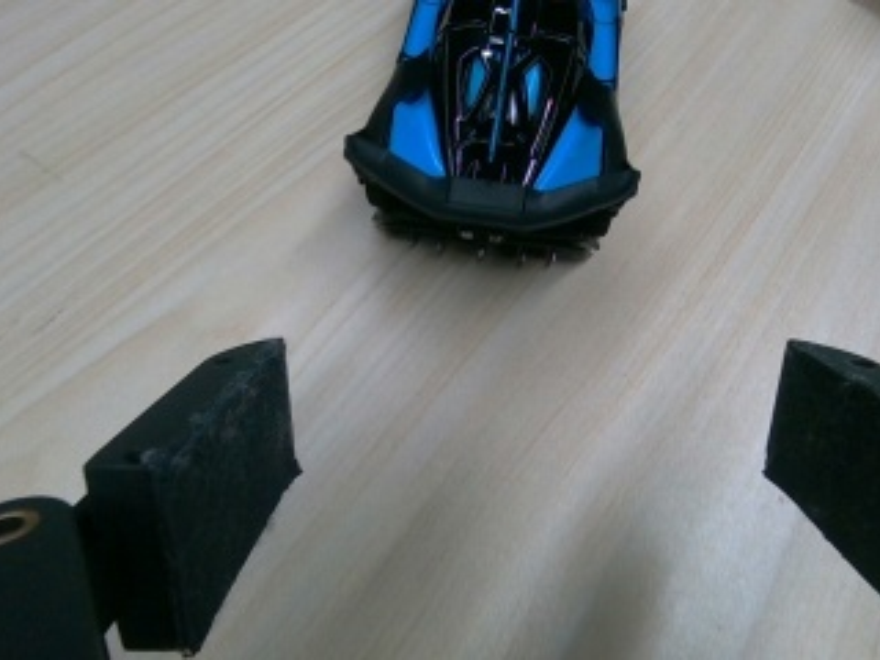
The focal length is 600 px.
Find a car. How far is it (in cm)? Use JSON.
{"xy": [488, 155], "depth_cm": 14.6}
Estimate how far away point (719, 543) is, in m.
0.130
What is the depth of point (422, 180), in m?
0.136
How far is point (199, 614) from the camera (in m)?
0.063
